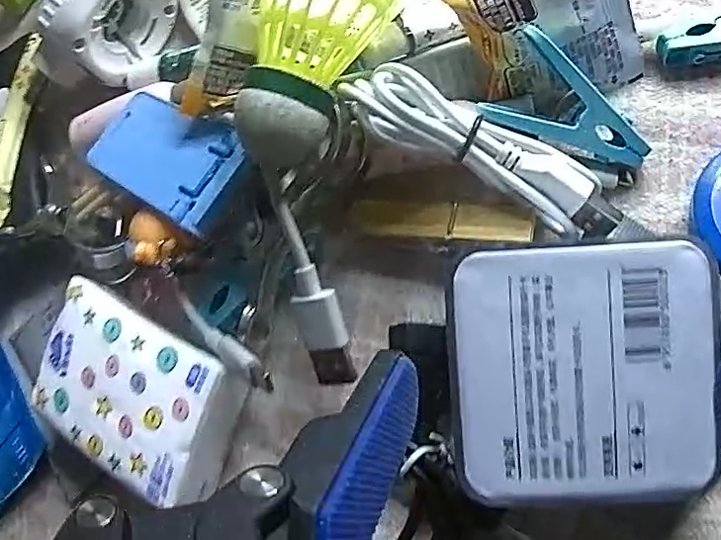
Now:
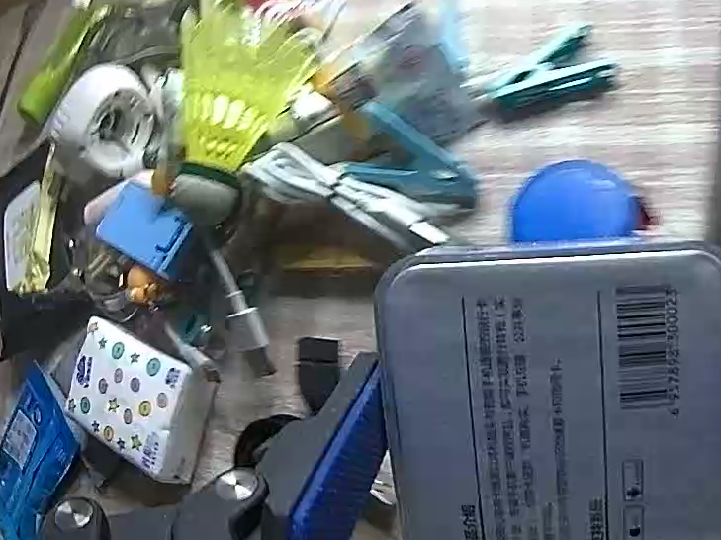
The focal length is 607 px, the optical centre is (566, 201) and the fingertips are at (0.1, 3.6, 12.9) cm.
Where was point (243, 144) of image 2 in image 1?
[345, 55]
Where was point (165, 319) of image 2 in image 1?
[182, 289]
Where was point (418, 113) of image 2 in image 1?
[580, 50]
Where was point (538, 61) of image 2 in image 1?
[716, 15]
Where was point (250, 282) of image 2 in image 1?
[312, 247]
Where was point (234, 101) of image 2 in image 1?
out of view
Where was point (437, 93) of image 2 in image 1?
[606, 29]
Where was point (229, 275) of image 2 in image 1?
[298, 238]
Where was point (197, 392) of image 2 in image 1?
[228, 396]
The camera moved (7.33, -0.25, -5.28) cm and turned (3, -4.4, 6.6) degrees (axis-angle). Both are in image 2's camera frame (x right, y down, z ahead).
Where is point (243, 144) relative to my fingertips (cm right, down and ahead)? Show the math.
Match in image 1: (345, 55)
Lens distortion: too large to triangulate
Estimated depth ≈ 21.0 cm
Right of the camera ≈ -12.5 cm
Down from the camera ≈ -2.2 cm
From the fingertips = (right, down, depth) − fingertips = (-12.5, -2.2, 21.0) − (0.1, 3.6, 12.9) = (-12.6, -5.8, 8.1) cm
If I closed now, would that point be between the fingertips? no
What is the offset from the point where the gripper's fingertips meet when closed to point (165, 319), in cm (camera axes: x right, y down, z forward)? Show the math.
Match in image 1: (182, 289)
Lens distortion: too large to triangulate
Estimated depth ≈ 22.4 cm
Right of the camera ≈ -17.9 cm
Down from the camera ≈ 5.3 cm
From the fingertips = (right, down, depth) − fingertips = (-17.9, 5.3, 22.4) − (0.1, 3.6, 12.9) = (-18.0, 1.7, 9.5) cm
If I closed now, would that point be between the fingertips? no
